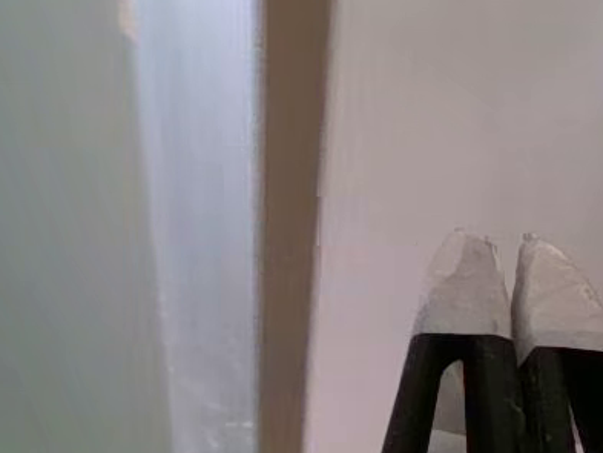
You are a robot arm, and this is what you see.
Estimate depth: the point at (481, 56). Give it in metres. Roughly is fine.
roughly 0.42 m
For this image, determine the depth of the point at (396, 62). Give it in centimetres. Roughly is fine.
roughly 44 cm
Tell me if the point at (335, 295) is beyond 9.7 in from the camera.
yes
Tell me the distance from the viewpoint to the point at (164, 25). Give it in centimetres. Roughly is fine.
roughly 16 cm
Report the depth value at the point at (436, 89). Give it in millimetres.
roughly 445 mm
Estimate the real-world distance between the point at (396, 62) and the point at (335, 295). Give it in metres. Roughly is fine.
roughly 0.15 m
